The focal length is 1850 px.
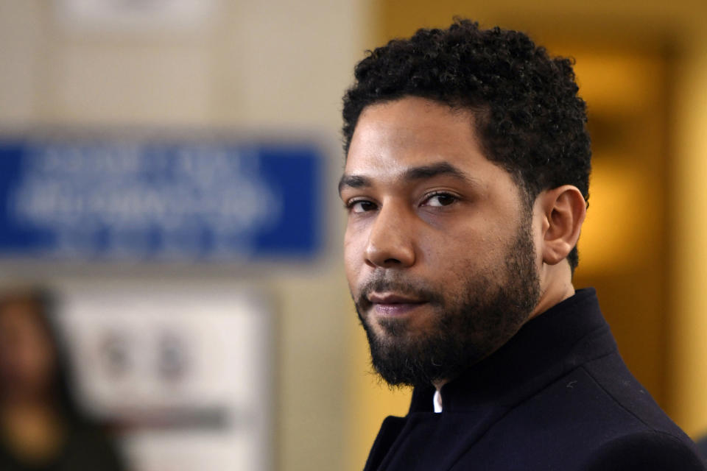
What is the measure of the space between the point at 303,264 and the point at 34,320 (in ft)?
3.77

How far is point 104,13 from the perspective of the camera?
7.83 metres

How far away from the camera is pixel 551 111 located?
101 inches

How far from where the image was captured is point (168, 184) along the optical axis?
771 cm

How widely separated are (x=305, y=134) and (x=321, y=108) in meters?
0.13

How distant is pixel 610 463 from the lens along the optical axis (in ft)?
6.57

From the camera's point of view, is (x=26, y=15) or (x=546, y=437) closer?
(x=546, y=437)

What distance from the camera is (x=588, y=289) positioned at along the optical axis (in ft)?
8.39

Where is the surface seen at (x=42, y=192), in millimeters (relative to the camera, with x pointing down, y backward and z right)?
(-180, -7746, -1300)

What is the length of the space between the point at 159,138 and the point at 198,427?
1.22 m

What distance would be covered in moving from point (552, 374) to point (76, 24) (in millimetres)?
5802

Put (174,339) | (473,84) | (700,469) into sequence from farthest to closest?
1. (174,339)
2. (473,84)
3. (700,469)

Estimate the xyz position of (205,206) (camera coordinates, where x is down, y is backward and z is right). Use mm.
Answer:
(-121, -7707, -614)

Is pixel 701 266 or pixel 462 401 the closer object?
pixel 462 401

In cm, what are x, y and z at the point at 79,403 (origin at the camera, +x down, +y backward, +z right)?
(71, -781, -115)

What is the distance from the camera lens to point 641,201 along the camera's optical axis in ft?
29.0

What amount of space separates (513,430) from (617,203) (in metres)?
6.75

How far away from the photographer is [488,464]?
2.18 metres

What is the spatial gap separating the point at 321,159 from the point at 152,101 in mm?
764

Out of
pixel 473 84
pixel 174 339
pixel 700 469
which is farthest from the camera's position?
pixel 174 339

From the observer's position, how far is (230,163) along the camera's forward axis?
770cm

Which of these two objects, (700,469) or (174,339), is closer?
(700,469)

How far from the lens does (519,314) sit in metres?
2.44
